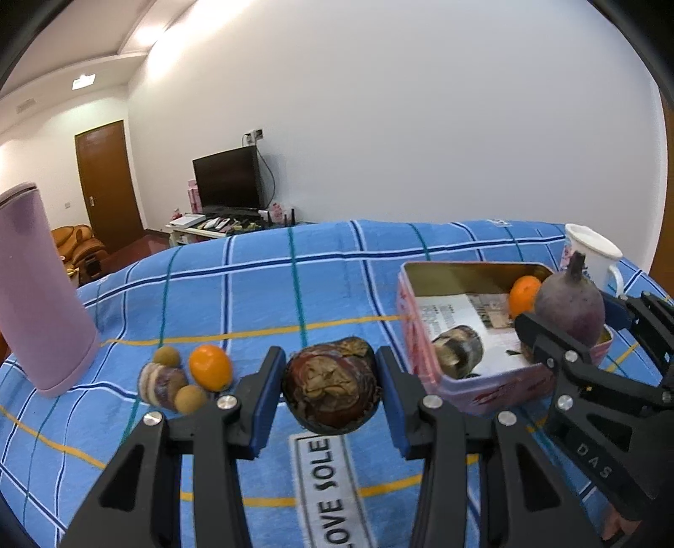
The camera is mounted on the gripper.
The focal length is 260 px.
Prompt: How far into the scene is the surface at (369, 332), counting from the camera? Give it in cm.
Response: Approximately 23.8 cm.

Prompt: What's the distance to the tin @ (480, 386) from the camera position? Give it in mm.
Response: Approximately 130 mm.

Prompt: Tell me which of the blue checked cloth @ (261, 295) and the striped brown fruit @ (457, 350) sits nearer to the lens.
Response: The striped brown fruit.

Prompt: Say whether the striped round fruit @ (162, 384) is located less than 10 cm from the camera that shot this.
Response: Nope.

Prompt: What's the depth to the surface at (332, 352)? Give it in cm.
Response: Approximately 10.5 cm.

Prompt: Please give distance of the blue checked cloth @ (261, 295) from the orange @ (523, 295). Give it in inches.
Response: Approximately 10.8 in.

